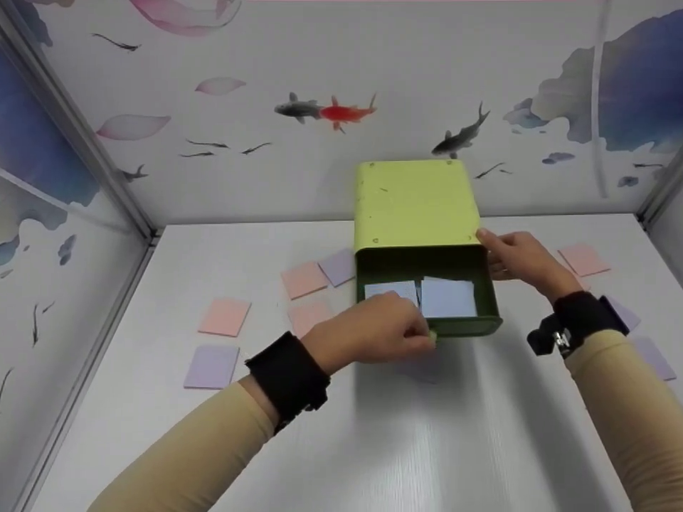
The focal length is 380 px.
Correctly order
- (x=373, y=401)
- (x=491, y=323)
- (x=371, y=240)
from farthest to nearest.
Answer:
(x=373, y=401) > (x=371, y=240) > (x=491, y=323)

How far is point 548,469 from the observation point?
52.8 cm

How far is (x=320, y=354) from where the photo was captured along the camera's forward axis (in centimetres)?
35.6

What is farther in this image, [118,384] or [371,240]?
[118,384]

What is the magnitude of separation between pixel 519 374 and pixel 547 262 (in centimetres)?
25.7

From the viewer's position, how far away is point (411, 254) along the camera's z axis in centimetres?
54.7

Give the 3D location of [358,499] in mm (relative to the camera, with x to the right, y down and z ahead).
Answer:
(24, 332, 516)

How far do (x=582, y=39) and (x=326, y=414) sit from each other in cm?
74.2

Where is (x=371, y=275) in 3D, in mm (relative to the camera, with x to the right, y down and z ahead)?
(45, 28, 561)

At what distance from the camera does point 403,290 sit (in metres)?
0.564

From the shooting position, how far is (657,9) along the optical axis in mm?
556

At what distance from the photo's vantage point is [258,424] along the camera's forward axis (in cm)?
32.3

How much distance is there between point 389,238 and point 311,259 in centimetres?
31.1

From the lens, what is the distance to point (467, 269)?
1.800 ft

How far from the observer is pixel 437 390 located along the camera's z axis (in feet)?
2.032

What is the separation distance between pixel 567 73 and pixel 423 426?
654mm

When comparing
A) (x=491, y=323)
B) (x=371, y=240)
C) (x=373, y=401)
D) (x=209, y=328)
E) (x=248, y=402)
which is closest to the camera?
(x=248, y=402)

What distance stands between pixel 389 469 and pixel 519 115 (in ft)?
2.182

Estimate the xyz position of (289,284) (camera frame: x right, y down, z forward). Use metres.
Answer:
(-0.107, 0.059, 0.793)

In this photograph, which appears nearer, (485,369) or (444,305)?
(444,305)

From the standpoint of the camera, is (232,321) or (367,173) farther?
(232,321)

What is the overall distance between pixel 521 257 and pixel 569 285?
69 mm

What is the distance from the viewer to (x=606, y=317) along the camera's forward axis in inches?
15.89
